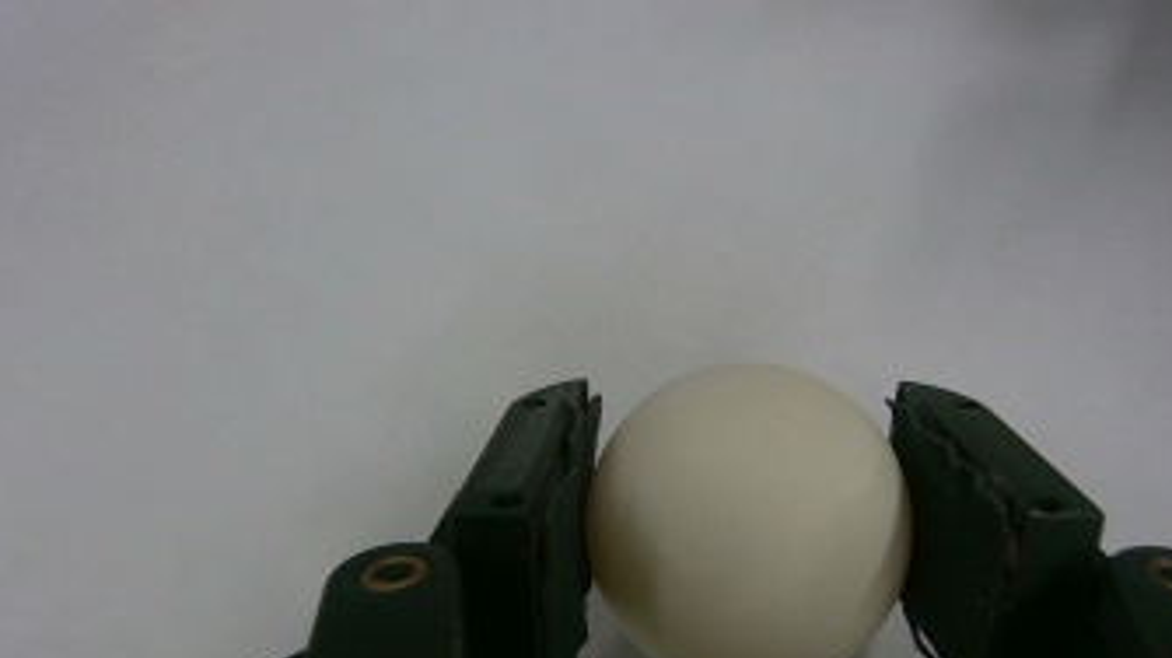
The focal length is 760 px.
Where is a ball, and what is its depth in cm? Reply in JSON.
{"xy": [746, 519], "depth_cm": 7.0}
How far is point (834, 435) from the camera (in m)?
0.08
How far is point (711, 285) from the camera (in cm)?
15.3
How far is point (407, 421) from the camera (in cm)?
13.9
